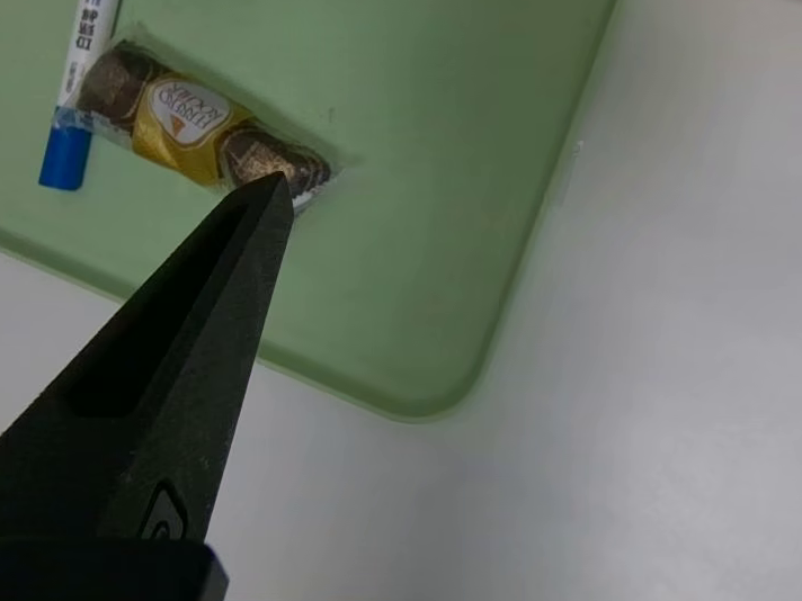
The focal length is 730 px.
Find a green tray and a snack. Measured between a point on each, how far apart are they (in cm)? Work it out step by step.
Green tray: at (411, 32), depth ≈ 33.1 cm
Snack: at (145, 105), depth ≈ 30.9 cm
Offset in the image plane ≈ 11.6 cm
Depth offset = 33.1 − 30.9 = 2.2 cm
Total distance = √(offset in the image plane² + depth offset²) = √(11.6² + 2.2²) = 11.8 cm
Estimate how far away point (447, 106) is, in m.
0.327
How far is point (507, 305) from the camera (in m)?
0.319
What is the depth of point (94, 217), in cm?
34.9
